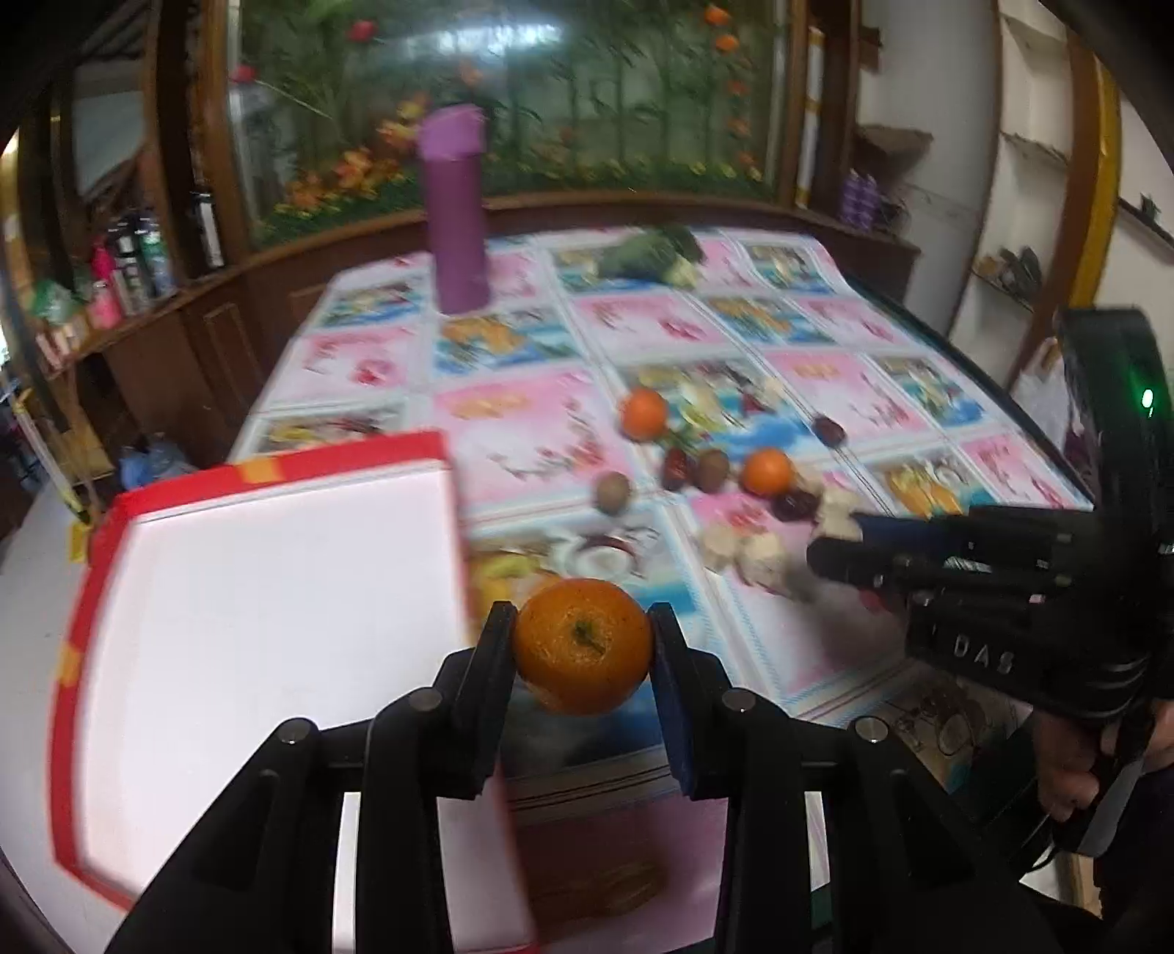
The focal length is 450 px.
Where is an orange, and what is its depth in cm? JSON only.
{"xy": [580, 634], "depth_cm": 9.9}
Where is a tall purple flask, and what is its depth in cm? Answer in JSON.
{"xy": [454, 130], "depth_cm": 30.1}
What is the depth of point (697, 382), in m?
0.344
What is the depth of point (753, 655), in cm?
18.9
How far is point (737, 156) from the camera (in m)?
1.143
